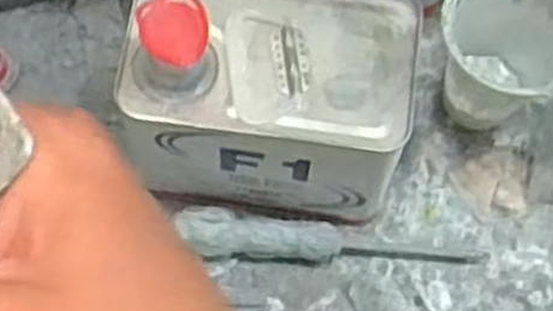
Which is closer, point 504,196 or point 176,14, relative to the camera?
point 176,14

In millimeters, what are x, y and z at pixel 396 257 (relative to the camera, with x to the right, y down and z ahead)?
(81, 69, 645)

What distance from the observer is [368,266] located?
0.642 metres

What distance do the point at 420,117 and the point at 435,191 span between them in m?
0.055

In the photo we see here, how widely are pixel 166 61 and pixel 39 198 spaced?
32.0 centimetres

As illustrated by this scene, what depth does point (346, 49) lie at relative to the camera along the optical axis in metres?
0.560

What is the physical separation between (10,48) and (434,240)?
0.335 meters

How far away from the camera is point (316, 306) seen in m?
0.629

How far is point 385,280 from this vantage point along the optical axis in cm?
63.9

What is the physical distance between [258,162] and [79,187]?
1.196 feet

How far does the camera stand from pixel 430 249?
64.7 cm

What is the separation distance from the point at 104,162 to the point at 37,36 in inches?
20.32

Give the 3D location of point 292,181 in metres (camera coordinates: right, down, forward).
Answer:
(0.010, 0.016, 0.587)

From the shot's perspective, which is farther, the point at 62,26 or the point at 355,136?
the point at 62,26

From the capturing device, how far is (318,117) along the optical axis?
0.539 m

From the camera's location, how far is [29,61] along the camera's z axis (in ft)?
2.287

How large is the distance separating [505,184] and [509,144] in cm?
2.9

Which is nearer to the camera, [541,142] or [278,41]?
[278,41]

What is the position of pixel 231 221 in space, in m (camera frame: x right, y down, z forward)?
(-0.029, 0.043, 0.620)

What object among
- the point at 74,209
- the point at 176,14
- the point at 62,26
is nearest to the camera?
the point at 74,209

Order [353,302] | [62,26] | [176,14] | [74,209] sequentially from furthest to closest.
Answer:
[62,26]
[353,302]
[176,14]
[74,209]

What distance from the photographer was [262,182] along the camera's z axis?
600 mm

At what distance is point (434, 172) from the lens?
669mm
